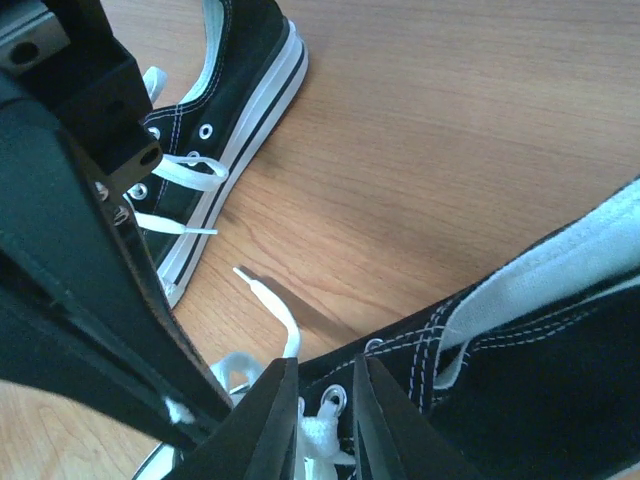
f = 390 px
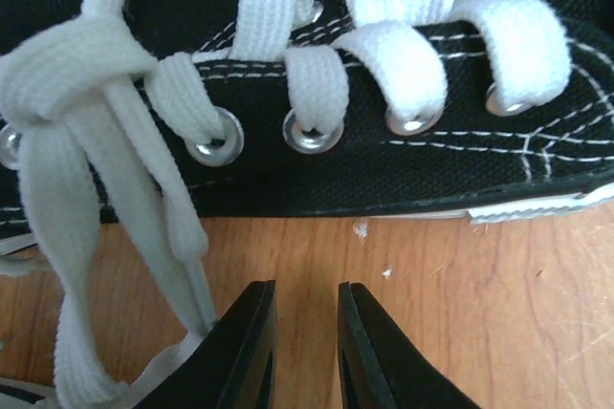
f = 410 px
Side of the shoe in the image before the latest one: left.
